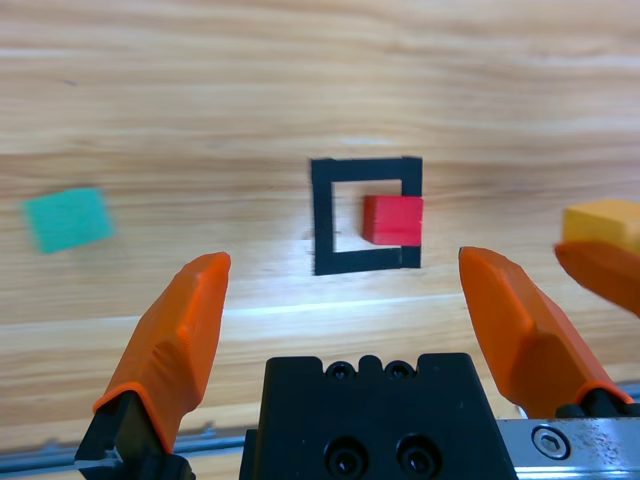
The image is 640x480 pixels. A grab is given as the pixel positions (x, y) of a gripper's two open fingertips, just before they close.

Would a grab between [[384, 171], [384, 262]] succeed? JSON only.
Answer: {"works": true}

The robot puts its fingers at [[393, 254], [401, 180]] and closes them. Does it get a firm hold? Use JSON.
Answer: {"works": true}

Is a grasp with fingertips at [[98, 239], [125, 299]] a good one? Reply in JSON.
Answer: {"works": false, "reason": "finger_hits_object"}

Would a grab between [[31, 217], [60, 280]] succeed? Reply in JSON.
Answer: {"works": false, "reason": "slips"}

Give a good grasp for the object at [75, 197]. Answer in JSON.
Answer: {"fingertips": [[74, 272], [88, 162]]}

